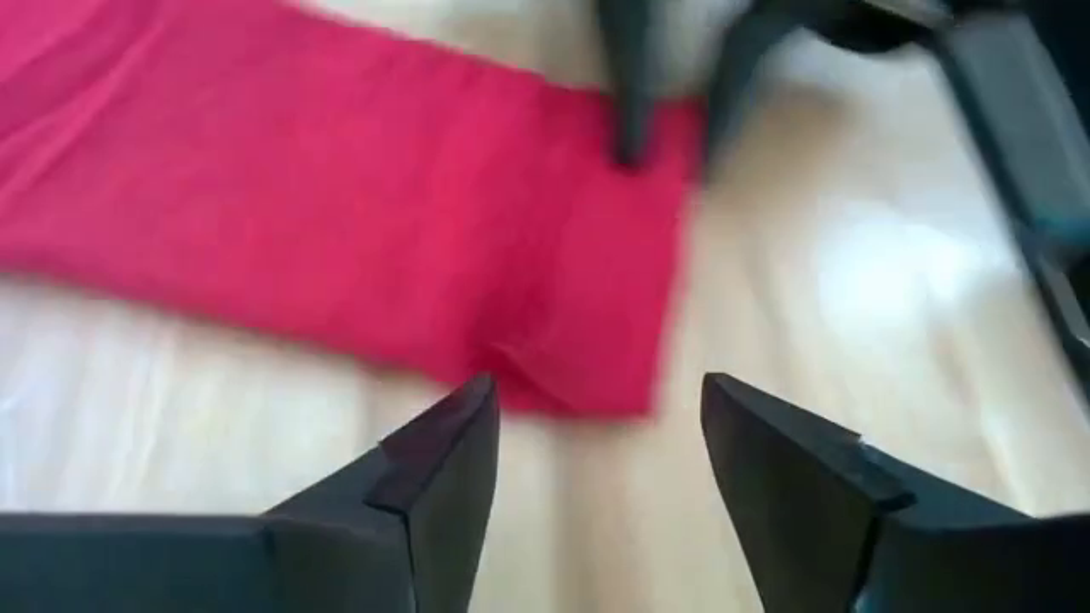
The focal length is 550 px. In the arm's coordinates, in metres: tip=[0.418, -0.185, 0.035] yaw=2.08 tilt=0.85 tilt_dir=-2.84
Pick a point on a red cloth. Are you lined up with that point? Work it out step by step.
Red cloth: pixel (285, 172)
Where the gripper would land if it went straight down: (548, 459)
Offset right in the image ≈ -0.083 m
Offset up in the image ≈ 0.081 m
Image right, in the arm's axes = (cos(yaw), sin(yaw)) = (cos(2.08), sin(2.08)) = (-0.487, 0.873)
Image up, in the arm's axes = (-sin(yaw), cos(yaw)) = (-0.873, -0.487)
Move = offset right × image right + offset up × image up = -0.083 × (-0.487, 0.873) + 0.081 × (-0.873, -0.487) = (-0.030, -0.112) m
New position = tip + move = (0.418, -0.185) + (-0.030, -0.112) = (0.388, -0.297) m
Distance to move = √((-0.030)² + (-0.112)²) = 0.116 m
Lined up (within 0.02 m)? 0.116 ≥ 0.02, so no
